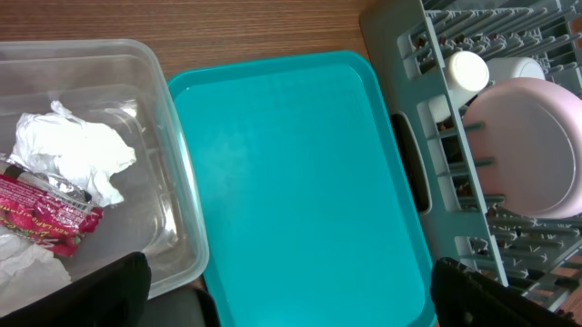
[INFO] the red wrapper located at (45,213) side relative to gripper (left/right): left
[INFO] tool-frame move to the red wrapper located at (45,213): 0.193 m left, 0.063 m down, 0.117 m forward
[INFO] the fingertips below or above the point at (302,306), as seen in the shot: above
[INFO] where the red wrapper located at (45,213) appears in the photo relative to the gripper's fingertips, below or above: above
